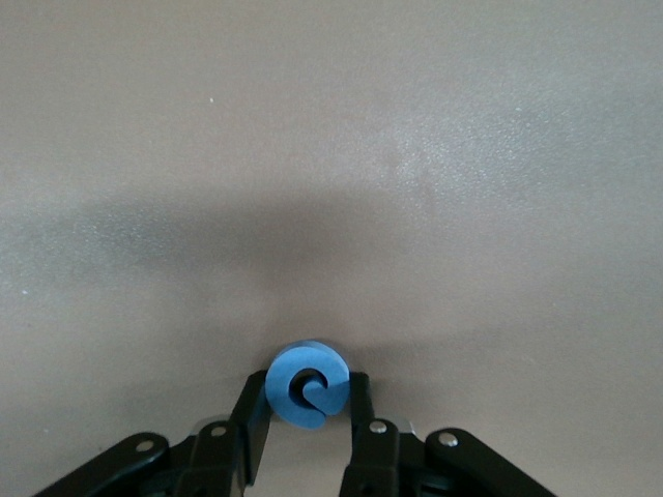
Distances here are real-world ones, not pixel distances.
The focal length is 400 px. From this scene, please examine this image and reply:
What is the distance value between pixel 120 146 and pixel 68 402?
104mm

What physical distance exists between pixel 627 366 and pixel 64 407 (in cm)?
22.4

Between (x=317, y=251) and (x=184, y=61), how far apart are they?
0.084m

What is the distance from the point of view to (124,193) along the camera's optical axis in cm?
14.9

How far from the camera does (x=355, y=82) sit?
0.473 ft

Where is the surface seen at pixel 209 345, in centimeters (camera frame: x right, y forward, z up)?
(-4.8, 15.6, -3.7)

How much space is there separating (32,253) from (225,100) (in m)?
0.094

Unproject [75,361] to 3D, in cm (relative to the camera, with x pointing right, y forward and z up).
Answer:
(-10.2, 15.7, -4.4)

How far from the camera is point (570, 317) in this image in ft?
0.504

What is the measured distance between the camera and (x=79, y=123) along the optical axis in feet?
0.480

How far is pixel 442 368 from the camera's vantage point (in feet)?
0.513

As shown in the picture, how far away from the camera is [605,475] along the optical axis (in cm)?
16.1

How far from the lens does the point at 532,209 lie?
0.149 m

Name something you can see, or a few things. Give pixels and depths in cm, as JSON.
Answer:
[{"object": "blue letter", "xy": [307, 384], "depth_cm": 14.6}]

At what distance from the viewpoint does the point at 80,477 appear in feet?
0.314
